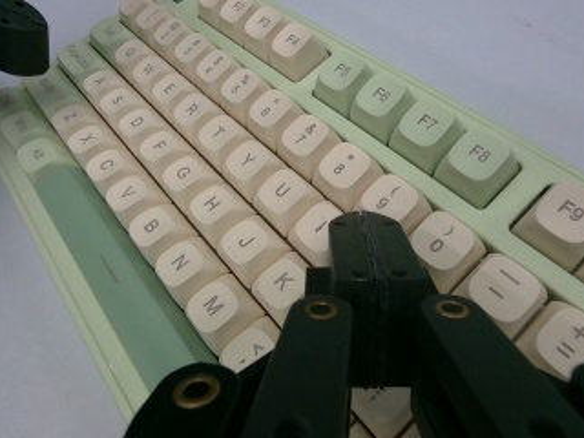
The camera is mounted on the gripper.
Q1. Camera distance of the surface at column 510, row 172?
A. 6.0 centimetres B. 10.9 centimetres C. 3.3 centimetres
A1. B. 10.9 centimetres

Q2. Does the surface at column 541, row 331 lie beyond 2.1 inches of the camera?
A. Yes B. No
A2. A. Yes

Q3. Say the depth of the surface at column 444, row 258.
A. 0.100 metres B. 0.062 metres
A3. A. 0.100 metres

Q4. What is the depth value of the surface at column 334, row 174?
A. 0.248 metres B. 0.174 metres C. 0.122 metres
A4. C. 0.122 metres

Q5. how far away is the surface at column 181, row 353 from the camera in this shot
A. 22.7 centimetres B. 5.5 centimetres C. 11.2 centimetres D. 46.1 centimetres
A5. C. 11.2 centimetres

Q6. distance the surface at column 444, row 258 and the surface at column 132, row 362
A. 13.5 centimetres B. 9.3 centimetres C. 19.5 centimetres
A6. B. 9.3 centimetres

